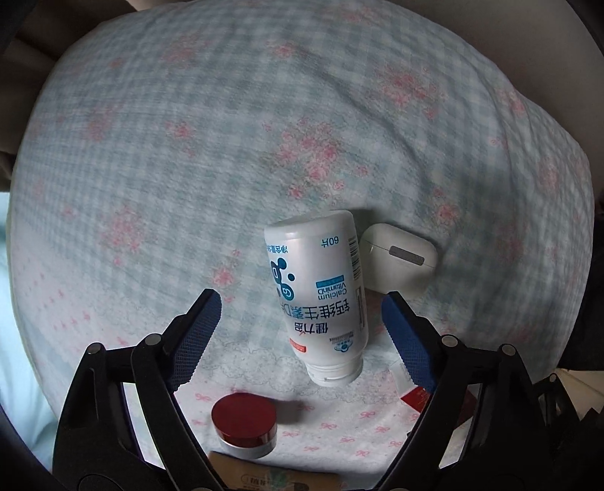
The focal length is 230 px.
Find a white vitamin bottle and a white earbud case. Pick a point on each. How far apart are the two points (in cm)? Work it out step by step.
White vitamin bottle: at (321, 298), depth ≈ 10.6 cm
White earbud case: at (398, 261), depth ≈ 13.4 cm
Gap in the image plane ≈ 5.2 cm
Depth gap = 13.4 - 10.6 = 2.8 cm
Distance = √(gap in the image plane² + depth gap²) = √(5.2² + 2.8²) = 5.9 cm
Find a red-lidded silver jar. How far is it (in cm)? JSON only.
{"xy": [244, 425], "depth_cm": 12.5}
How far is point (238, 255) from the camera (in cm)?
15.0
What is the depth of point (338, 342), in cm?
11.0
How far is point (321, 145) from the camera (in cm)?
14.2
